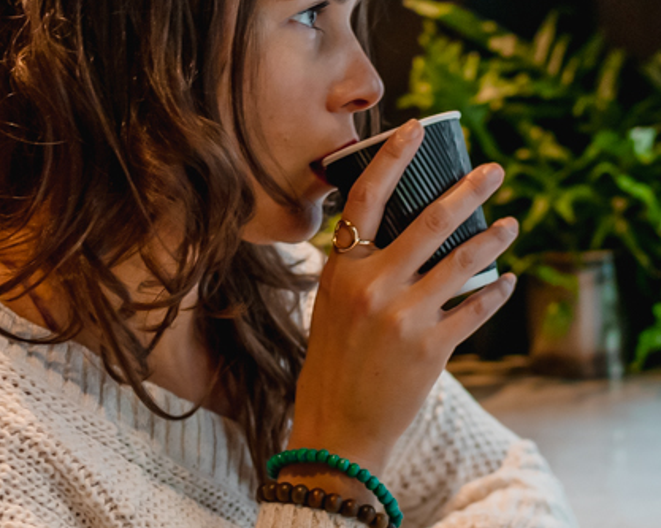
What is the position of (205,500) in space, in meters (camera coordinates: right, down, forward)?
(-0.09, 0.18, 0.78)

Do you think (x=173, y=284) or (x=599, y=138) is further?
(x=599, y=138)

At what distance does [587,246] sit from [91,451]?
1.36 metres

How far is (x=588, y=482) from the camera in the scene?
1.26 meters

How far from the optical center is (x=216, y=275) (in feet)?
3.07

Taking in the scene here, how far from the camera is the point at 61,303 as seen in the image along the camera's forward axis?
2.42ft

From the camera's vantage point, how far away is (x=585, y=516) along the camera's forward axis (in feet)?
3.77

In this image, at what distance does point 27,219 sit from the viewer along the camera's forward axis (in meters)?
0.72

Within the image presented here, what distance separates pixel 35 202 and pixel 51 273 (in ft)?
0.19

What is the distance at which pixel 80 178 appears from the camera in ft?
2.32

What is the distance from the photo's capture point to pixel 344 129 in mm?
761

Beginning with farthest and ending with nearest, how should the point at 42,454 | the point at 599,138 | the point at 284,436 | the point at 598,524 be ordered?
the point at 599,138
the point at 598,524
the point at 284,436
the point at 42,454

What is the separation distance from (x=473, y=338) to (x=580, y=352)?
29 centimetres

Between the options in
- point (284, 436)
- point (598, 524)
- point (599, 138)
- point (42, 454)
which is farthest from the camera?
point (599, 138)

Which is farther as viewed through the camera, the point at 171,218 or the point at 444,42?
the point at 444,42

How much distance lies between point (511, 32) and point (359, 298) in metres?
1.56

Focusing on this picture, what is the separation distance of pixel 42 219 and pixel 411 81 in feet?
4.56

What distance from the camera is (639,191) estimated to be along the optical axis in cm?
171

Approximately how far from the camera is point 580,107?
1887 mm

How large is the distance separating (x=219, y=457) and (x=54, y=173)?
0.26 metres

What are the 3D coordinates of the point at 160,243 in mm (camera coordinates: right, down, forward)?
(-124, -15, 749)

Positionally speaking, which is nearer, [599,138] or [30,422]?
[30,422]

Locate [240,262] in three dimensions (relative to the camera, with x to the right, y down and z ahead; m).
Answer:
(-0.08, 0.00, 0.96)
